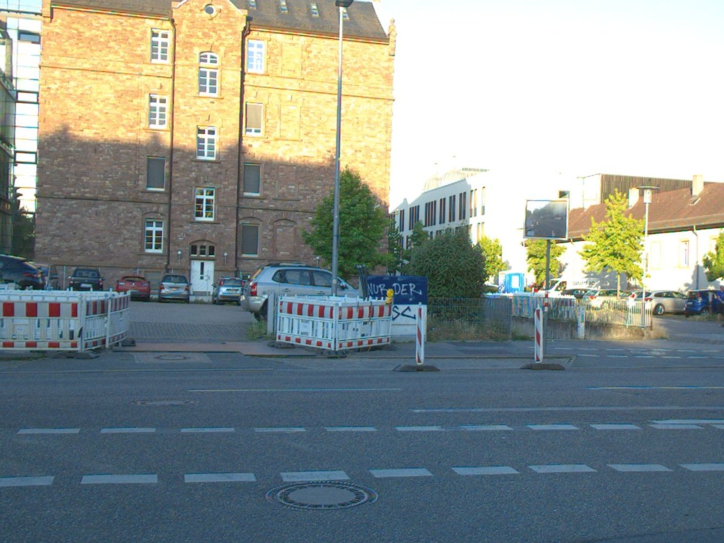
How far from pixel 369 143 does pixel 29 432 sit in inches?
2113

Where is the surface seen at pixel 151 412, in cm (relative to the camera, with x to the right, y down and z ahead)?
(-222, 141, 955)

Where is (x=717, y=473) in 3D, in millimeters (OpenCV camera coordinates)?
(2860, 1551, 6960)

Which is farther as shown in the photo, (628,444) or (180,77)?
(180,77)

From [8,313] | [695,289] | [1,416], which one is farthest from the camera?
[695,289]

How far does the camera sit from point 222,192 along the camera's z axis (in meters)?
57.9

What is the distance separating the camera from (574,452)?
25.2ft

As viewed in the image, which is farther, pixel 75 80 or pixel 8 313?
pixel 75 80

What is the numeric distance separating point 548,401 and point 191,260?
48298 mm

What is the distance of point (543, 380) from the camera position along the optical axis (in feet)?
47.4

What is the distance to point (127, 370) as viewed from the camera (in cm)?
1580

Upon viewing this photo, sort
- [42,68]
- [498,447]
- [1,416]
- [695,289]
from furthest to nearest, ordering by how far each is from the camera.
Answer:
[42,68] → [695,289] → [1,416] → [498,447]

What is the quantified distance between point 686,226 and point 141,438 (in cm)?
5696

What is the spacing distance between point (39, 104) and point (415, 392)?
4968 centimetres

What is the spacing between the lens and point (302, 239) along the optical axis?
59.5 meters

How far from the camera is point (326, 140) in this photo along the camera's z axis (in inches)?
2360

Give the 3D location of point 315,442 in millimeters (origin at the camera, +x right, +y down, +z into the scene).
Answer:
(-408, 1428, 7805)

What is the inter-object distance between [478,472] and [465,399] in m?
4.47

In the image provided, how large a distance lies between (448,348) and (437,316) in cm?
460

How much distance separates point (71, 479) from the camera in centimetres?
636

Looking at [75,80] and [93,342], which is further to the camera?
[75,80]

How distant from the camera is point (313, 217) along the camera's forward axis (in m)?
59.7

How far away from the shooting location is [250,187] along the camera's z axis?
194 feet
